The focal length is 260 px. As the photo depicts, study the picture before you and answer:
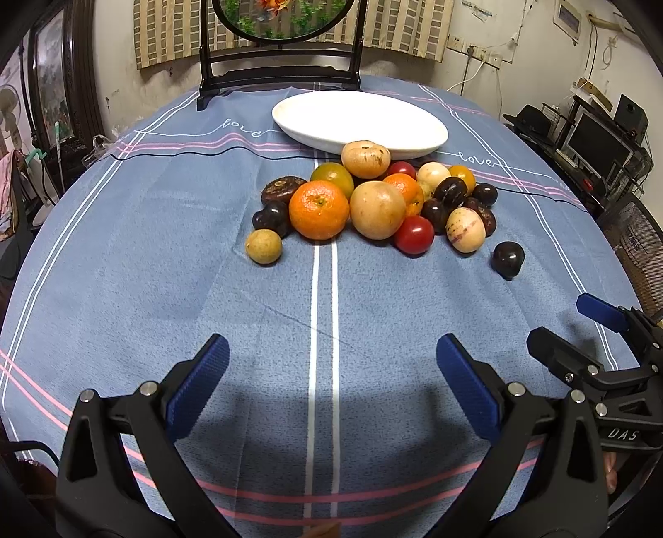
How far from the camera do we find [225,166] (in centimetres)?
25.7

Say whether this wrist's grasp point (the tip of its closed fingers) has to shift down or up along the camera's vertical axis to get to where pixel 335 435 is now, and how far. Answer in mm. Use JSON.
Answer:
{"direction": "down", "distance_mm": 58}

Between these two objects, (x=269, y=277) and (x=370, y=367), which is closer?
(x=370, y=367)

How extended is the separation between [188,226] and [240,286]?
8.6 centimetres

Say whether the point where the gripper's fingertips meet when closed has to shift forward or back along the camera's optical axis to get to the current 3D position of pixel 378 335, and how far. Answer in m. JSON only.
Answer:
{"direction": "forward", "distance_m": 0.023}

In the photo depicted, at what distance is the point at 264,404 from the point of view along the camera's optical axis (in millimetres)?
121

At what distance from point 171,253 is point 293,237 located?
10.5 cm

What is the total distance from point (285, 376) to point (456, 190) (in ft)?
0.708

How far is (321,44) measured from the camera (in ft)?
2.745

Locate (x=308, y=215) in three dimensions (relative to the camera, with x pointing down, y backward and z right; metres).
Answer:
(-0.034, -0.180, -0.016)

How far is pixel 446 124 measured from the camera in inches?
16.23

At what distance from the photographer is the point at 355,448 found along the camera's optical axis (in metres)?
0.109

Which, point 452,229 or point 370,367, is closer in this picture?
point 370,367

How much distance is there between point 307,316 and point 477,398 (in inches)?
4.44

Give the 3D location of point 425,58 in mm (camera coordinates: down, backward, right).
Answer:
(-902, -794, 416)

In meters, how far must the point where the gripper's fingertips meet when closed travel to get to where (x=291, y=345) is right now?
0.031

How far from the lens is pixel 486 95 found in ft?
3.180

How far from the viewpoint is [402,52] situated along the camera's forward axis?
75.1 cm

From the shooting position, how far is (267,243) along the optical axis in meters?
0.173

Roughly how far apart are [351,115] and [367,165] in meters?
0.241

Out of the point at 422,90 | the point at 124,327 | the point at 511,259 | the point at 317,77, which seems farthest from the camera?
the point at 422,90

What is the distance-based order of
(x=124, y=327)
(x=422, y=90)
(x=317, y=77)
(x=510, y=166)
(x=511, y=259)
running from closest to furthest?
1. (x=124, y=327)
2. (x=511, y=259)
3. (x=510, y=166)
4. (x=317, y=77)
5. (x=422, y=90)

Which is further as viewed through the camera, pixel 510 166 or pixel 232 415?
pixel 510 166

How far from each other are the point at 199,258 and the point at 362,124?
31.4 cm

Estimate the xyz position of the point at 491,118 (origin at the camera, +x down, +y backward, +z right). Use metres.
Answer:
(-0.397, -0.515, 0.442)

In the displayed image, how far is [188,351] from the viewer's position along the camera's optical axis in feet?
0.445

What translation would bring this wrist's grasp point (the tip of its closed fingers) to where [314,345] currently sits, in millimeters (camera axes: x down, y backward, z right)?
(15, -16, -10)
